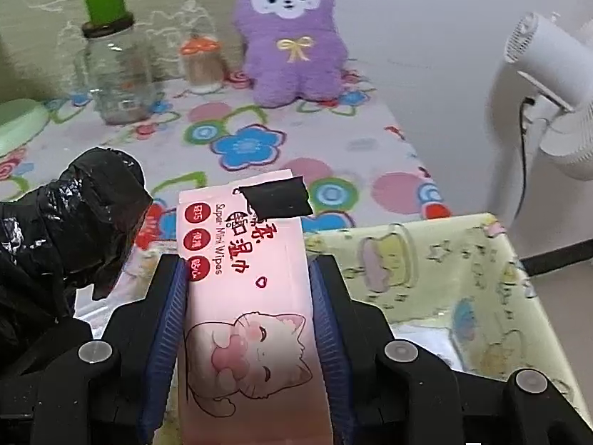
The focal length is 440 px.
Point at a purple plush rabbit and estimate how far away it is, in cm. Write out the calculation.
Pixel: (284, 8)
Edge pixels: (245, 40), (333, 22)
Apparent size = √((333 - 245)² + (40 - 22)²) = 90 px
True size ≈ 12.0 cm
Distance from the camera = focal length × true size / apparent size = 440 × 12.0 / 90 = 58.7 cm
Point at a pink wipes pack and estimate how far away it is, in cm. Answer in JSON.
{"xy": [252, 391], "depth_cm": 10.1}
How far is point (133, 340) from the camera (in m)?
0.083
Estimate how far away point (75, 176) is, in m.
0.113
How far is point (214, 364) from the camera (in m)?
0.106
